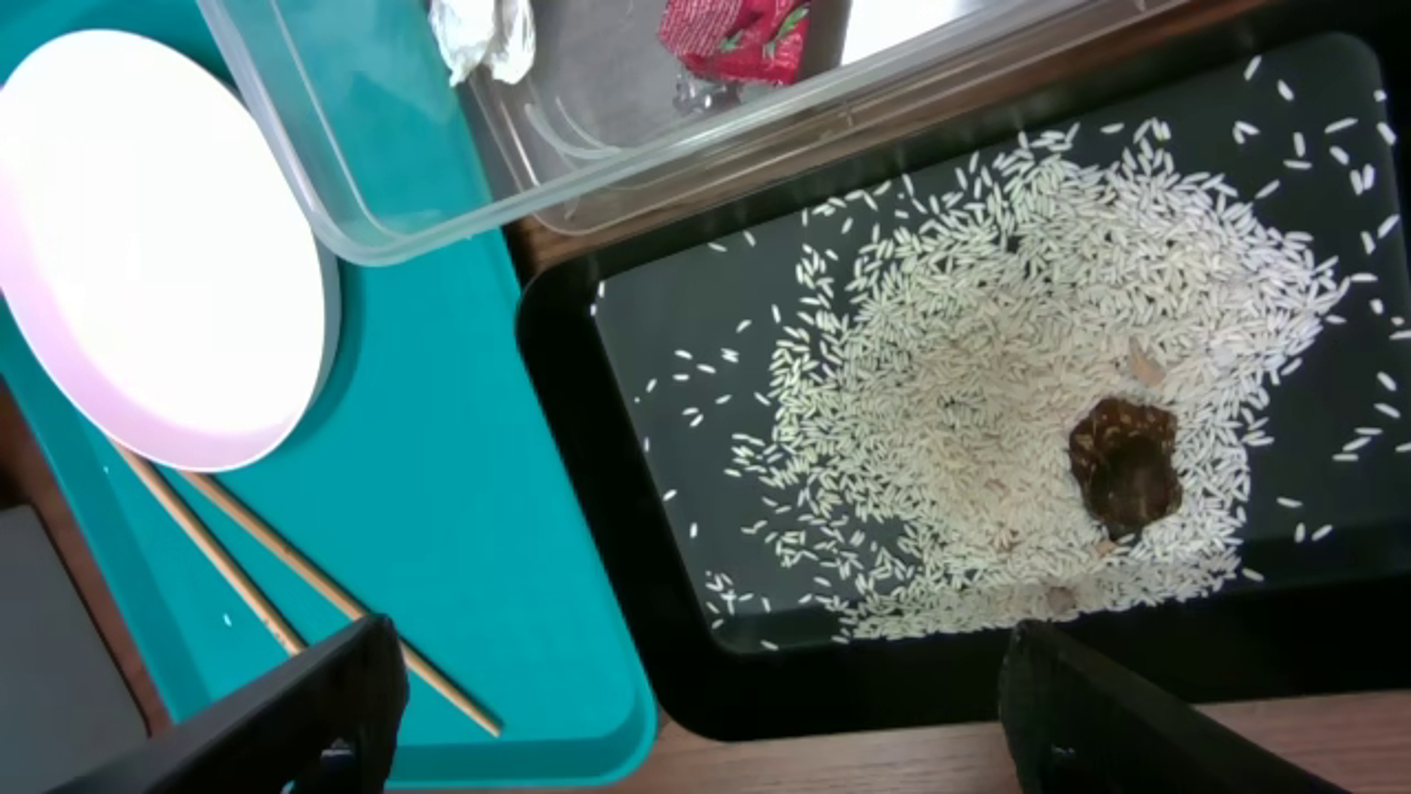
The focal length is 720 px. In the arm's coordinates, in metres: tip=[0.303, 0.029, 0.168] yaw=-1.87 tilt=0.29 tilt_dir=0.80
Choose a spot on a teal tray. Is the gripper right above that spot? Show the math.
Teal tray: pixel (413, 488)
Where the gripper would land: (827, 357)
Error right in the image ≈ -0.183 m
Error up in the image ≈ -0.077 m
Image right, in the arm's axes = (cos(yaw), sin(yaw)) = (cos(-1.87), sin(-1.87)) = (-0.295, -0.956)
Image up, in the arm's axes = (-sin(yaw), cos(yaw)) = (0.956, -0.295)
Move = error right × image right + error up × image up = -0.183 × (-0.295, -0.956) + (-0.077) × (0.956, -0.295) = (-0.020, 0.198) m
New position = tip + move = (0.303, 0.029) + (-0.020, 0.198) = (0.283, 0.227) m
Distance to move = √((-0.020)² + 0.198²) = 0.199 m
Lined up (within 0.02 m)? 0.199 ≥ 0.02, so no
